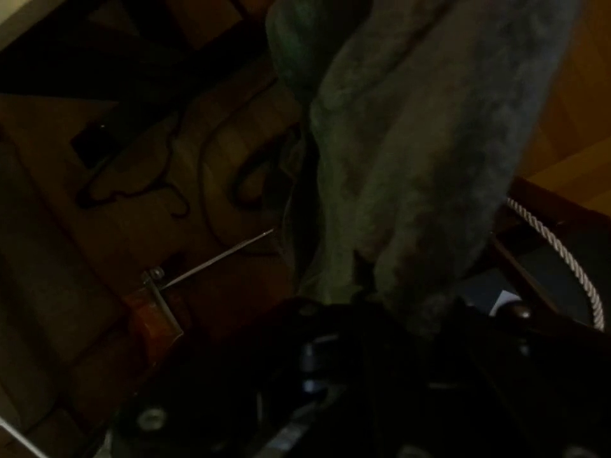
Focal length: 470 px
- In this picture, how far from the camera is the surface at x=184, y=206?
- about 117.5 cm
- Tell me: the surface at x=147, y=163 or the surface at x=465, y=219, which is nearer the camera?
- the surface at x=465, y=219
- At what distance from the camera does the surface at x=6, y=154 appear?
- about 116.6 cm
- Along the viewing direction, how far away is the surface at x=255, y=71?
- about 106.2 cm
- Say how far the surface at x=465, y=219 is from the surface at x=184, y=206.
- about 112.3 cm
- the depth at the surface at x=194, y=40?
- about 102.7 cm
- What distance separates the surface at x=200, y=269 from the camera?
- about 118.2 cm
